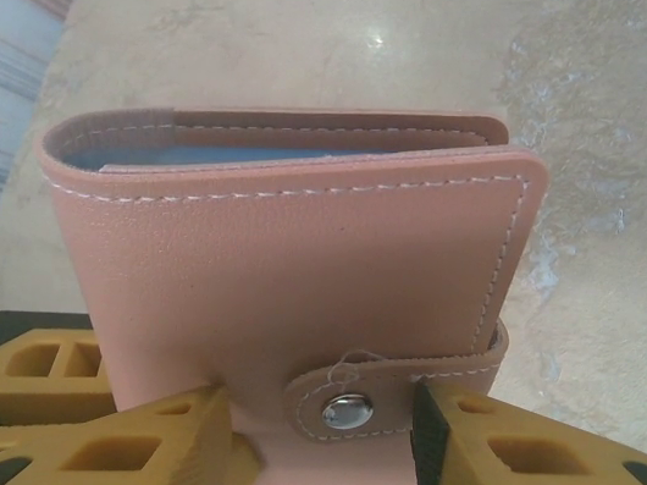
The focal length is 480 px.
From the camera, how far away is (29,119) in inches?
20.51

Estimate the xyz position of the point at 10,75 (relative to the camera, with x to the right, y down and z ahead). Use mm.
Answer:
(-362, -193, 545)

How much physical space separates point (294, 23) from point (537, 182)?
336 mm

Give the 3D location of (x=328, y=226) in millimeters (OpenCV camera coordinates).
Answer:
(1, -2, 69)

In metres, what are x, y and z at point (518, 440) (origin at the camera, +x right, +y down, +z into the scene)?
(0.029, 0.030, 0.072)

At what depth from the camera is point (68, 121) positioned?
0.247 feet

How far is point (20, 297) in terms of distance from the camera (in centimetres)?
46.3

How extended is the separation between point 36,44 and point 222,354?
624mm

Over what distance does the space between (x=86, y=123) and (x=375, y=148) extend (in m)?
0.048

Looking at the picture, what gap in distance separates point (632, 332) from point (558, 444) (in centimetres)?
18.3

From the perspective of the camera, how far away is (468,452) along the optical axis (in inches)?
2.61

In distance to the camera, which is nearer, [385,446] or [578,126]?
[385,446]

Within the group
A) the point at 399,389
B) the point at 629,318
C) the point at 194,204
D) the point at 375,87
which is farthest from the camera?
the point at 375,87

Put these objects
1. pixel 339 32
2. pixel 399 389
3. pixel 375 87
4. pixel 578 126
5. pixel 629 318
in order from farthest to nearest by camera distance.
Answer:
1. pixel 339 32
2. pixel 375 87
3. pixel 578 126
4. pixel 629 318
5. pixel 399 389

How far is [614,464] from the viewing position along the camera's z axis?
63 mm

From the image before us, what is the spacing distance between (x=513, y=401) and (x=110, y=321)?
8.34 inches

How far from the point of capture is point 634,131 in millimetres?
234

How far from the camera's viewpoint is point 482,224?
0.069 metres

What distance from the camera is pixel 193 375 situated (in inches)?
3.57

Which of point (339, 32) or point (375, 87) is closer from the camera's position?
point (375, 87)

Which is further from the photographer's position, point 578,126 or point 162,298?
point 578,126

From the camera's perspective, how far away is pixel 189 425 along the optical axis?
74mm

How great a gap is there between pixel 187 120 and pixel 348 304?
0.041 m
